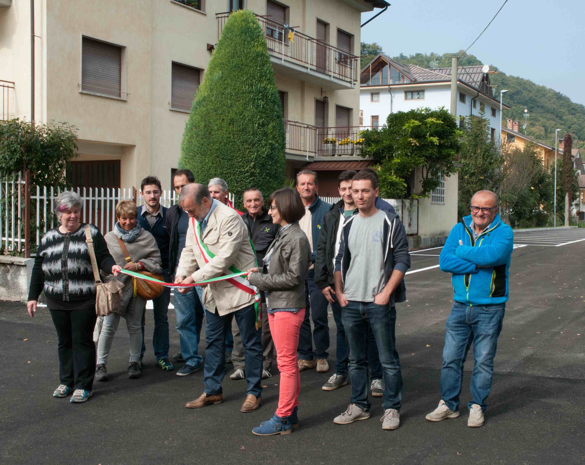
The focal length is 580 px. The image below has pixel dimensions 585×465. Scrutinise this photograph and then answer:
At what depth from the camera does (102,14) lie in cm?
1481

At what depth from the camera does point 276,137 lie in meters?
15.6

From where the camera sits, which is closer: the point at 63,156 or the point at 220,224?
the point at 220,224

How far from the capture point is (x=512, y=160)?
1615 inches

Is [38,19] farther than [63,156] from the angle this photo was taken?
Yes

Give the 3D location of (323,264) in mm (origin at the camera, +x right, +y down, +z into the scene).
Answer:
(267, 277, 5016)

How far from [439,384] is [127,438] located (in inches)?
113

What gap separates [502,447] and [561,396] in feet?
4.54

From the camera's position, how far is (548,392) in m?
5.11

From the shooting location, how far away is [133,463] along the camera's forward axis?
370 centimetres

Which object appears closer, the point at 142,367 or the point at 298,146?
the point at 142,367

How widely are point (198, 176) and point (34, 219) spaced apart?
6022 mm

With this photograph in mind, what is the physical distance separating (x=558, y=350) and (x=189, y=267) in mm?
4350

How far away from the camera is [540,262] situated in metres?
16.1

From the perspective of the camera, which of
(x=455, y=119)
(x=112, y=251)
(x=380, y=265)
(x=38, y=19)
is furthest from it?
(x=455, y=119)

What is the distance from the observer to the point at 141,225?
6.05 metres

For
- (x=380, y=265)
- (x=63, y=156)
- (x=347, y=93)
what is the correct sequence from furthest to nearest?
1. (x=347, y=93)
2. (x=63, y=156)
3. (x=380, y=265)

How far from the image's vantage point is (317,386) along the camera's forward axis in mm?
5363

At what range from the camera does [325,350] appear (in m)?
5.93

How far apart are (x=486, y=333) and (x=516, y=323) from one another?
13.5 feet

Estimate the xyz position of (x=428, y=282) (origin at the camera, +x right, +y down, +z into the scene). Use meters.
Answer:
(2.88, 1.06, 12.20)

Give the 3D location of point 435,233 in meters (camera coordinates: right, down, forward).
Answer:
(5.73, 0.03, 23.08)

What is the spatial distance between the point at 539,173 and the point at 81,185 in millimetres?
39066
